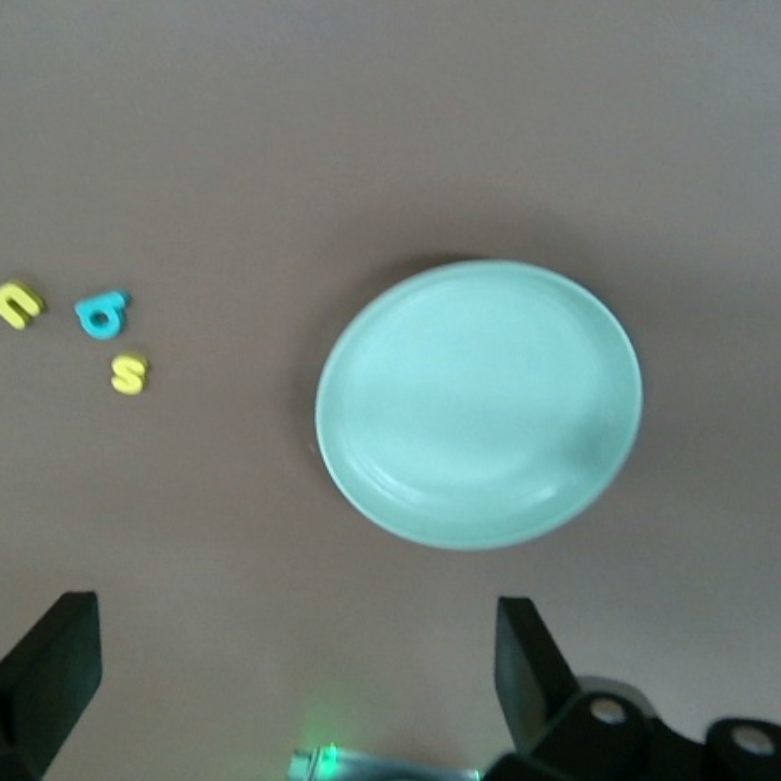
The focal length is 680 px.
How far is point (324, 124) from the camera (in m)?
0.37
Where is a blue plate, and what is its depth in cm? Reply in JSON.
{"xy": [480, 388], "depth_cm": 42.6}
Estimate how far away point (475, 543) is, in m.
0.45
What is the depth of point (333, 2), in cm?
34.2
